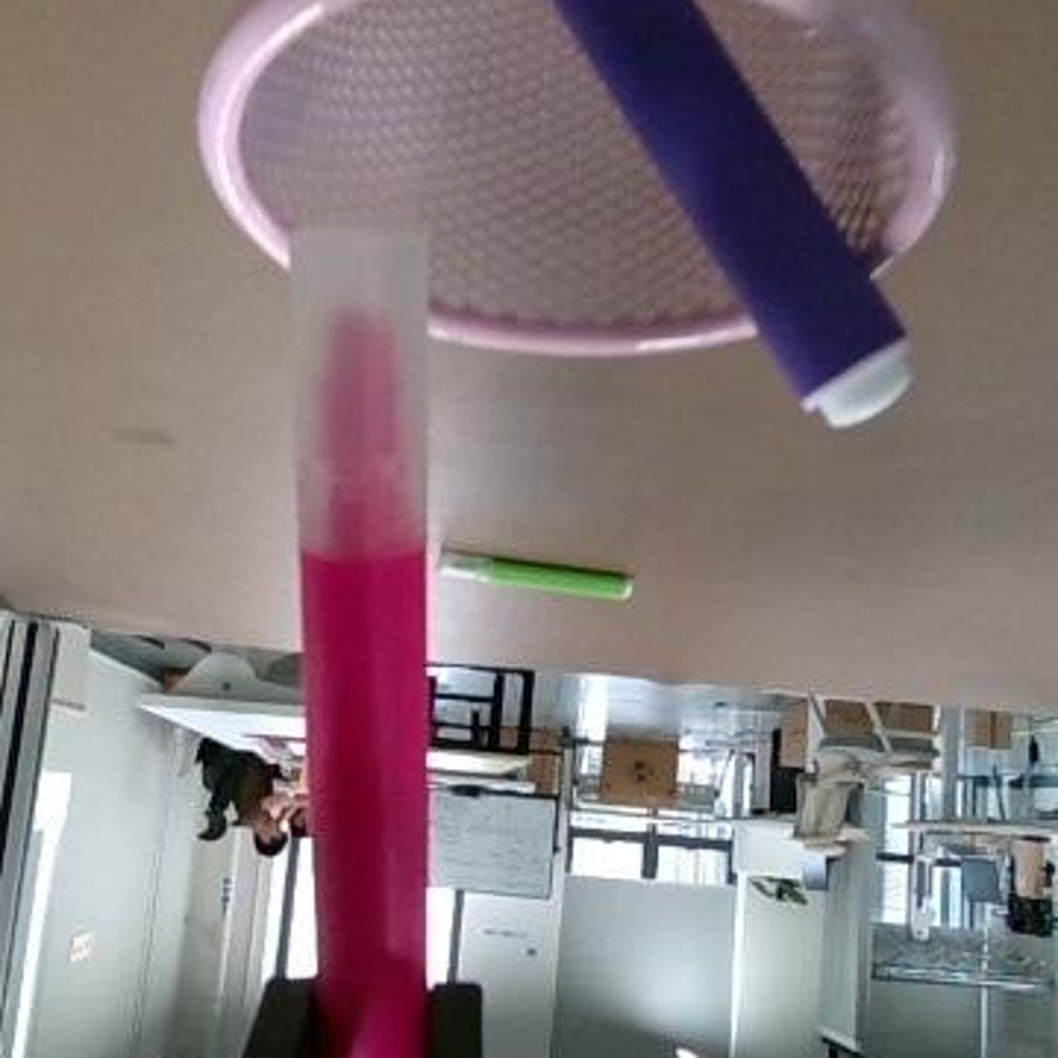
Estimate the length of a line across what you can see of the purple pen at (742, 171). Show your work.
Physical span ≈ 1.4 cm
Edges: (683, 209), (785, 145)
Apparent span = √((785 − 683)² + (209 − 145)²) = 120 px
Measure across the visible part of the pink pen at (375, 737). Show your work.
Physical span ≈ 1.4 cm
Edges: (306, 737), (427, 738)
Apparent span = √((427 − 306)² + (738 − 737)²) = 121 px
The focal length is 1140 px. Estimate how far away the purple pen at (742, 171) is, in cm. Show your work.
Depth = focal length × physical span ÷ apparent span = 1140 × 1.4 ÷ 120 = 13.3 cm
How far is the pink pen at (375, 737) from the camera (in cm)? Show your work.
Depth = focal length × physical span ÷ apparent span = 1140 × 1.4 ÷ 121 = 13.2 cm
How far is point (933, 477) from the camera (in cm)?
51.2
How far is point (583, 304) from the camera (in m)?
0.180
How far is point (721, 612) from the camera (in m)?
0.851
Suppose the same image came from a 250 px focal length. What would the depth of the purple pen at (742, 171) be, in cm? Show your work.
Depth = focal length × physical span ÷ apparent span = 250 × 1.4 ÷ 120 = 2.9 cm
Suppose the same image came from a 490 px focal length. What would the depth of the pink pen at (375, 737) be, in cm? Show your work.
Depth = focal length × physical span ÷ apparent span = 490 × 1.4 ÷ 121 = 5.7 cm
